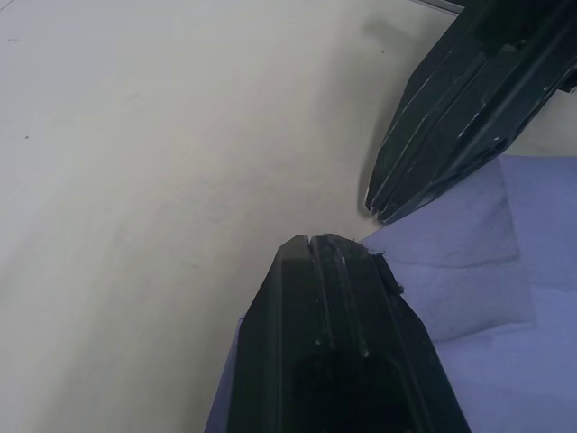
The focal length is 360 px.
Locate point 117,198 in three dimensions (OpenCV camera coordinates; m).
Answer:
(-0.059, -0.006, 0.122)

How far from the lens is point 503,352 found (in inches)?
2.98

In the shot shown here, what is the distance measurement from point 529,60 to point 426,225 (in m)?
0.05

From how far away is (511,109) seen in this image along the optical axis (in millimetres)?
84

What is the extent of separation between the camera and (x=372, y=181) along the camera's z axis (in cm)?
10.2

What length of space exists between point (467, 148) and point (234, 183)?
72mm

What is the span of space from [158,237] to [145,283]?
0.01 metres

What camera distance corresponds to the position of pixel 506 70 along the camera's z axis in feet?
0.27

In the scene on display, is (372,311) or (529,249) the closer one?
(372,311)

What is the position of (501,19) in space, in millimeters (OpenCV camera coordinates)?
(53, -49, 87)

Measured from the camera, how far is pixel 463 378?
75 millimetres

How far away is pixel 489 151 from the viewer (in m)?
0.09

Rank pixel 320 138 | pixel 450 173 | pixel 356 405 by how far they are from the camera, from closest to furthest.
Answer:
pixel 356 405
pixel 450 173
pixel 320 138

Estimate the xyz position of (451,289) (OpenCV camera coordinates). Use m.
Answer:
(0.040, 0.018, 0.087)

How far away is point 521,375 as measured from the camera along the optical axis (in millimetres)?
73

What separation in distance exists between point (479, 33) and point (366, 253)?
0.213 ft

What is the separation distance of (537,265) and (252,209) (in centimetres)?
8.0

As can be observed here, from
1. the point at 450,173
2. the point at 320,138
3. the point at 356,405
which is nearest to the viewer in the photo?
the point at 356,405

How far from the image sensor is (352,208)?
112 mm

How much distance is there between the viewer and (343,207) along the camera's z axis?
0.372 feet

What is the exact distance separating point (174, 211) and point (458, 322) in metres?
0.09

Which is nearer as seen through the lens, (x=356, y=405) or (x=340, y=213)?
(x=356, y=405)

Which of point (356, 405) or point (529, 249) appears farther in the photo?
point (529, 249)
